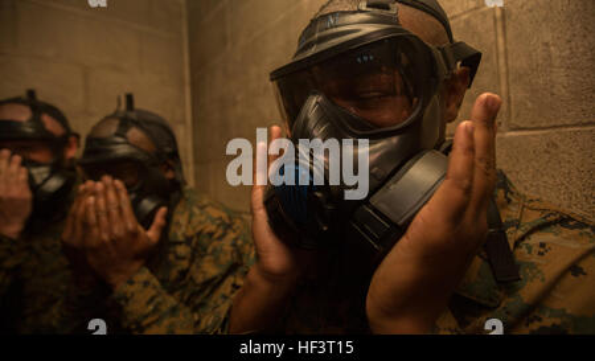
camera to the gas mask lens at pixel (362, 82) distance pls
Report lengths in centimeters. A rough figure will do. 30 centimeters
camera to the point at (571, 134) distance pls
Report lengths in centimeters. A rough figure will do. 31 centimeters
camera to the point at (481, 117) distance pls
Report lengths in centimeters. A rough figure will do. 22 centimeters
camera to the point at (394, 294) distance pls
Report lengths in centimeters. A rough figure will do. 24 centimeters
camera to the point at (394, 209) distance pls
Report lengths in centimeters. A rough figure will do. 25 centimeters
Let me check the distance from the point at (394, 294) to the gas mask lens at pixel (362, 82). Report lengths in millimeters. 189 millimeters
